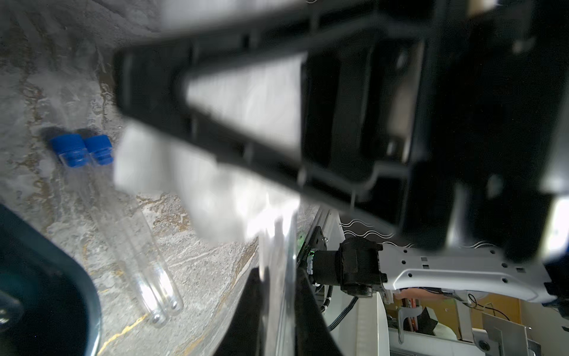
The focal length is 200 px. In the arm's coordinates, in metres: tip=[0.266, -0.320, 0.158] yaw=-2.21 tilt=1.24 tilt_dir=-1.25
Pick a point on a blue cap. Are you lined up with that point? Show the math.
Blue cap: at (97, 144)
Where the gripper would land if lowered straight down: (129, 274)
Error right in the image: about -0.051 m
Error up in the image: about 0.085 m
Image right, in the arm's axes = (cos(yaw), sin(yaw)) = (cos(-2.21), sin(-2.21)) = (-0.597, -0.803)
Image up, in the arm's axes = (-sin(yaw), cos(yaw)) = (0.803, -0.597)
Move = error right * image right + error up * image up = -0.051 * (-0.597, -0.803) + 0.085 * (0.803, -0.597) = (0.099, -0.010) m
New position = tip + move = (0.266, -0.320) + (0.099, -0.010) = (0.365, -0.330) m
Length of the move = sqrt(0.099^2 + (-0.010)^2) = 0.100 m
Lined up (within 0.02 m)? 0.100 >= 0.02, so no
